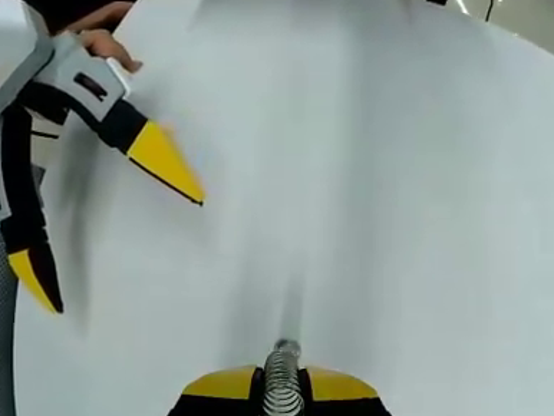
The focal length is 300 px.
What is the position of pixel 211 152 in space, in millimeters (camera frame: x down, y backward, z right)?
(-42, -224, -49)

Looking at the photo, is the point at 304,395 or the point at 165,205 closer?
the point at 304,395

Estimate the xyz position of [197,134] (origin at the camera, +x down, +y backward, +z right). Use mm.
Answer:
(-59, -231, -62)

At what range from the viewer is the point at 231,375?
9.4cm

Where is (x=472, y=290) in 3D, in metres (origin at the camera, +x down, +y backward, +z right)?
(0.056, -0.180, 0.141)

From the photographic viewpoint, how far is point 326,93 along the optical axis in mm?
238

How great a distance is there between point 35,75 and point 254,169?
166 millimetres

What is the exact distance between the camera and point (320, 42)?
0.260 metres

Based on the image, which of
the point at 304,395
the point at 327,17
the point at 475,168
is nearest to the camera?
the point at 304,395

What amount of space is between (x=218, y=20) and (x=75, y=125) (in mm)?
184

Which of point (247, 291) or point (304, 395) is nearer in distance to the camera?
point (304, 395)

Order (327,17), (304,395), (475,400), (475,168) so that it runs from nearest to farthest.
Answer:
(304,395) < (475,400) < (475,168) < (327,17)

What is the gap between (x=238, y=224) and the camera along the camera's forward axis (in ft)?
0.671

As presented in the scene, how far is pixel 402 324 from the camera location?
0.177m

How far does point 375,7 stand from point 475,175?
220mm

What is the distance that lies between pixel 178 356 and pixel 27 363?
0.159 meters

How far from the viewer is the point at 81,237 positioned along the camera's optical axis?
208 mm

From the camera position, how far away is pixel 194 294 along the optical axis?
0.624ft

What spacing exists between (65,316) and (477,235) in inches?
12.83

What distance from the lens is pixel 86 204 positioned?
21.8 centimetres

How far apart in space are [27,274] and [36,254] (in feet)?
0.051

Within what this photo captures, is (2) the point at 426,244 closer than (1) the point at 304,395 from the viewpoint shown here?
No

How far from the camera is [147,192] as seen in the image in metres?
0.217
